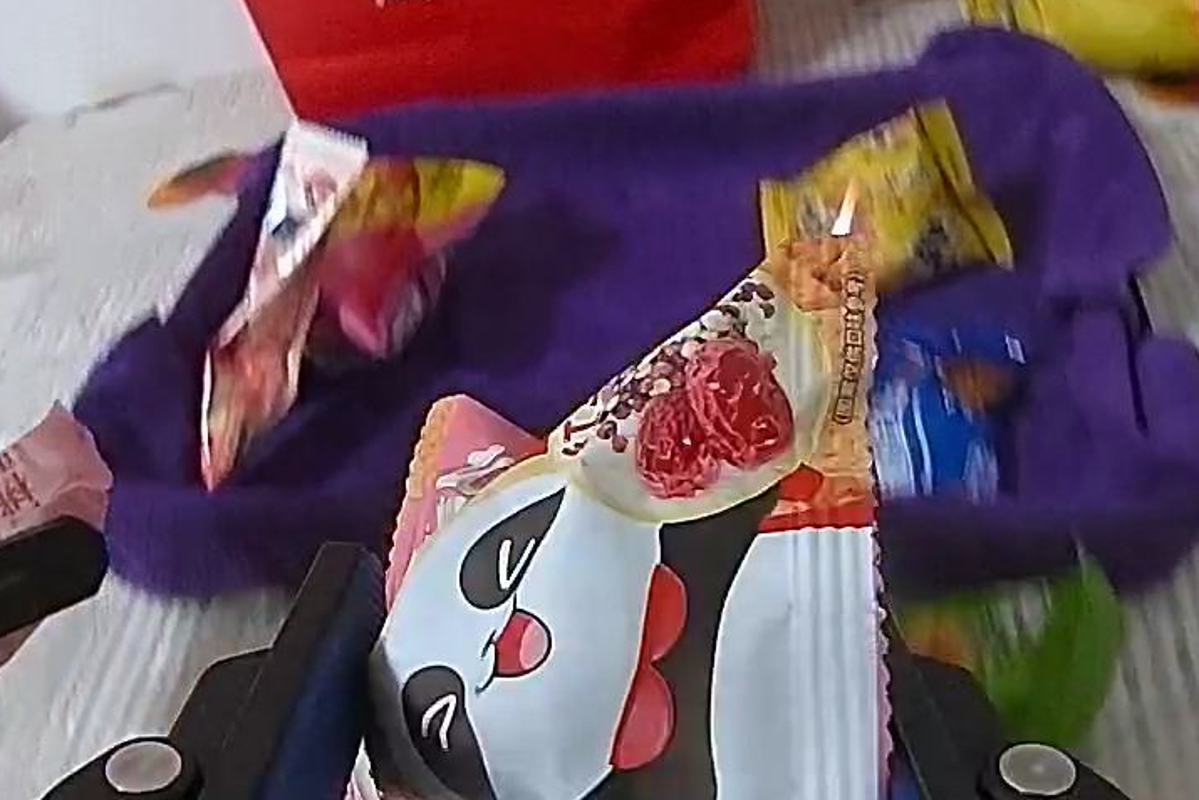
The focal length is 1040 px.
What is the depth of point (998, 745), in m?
0.079
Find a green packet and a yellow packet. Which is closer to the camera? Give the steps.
Green packet: at (1040, 644), depth ≈ 17.9 cm
Yellow packet: at (901, 190), depth ≈ 30.8 cm
Depths: 17.9 < 30.8
Answer: green packet
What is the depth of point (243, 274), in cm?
38.3
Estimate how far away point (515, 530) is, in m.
0.097
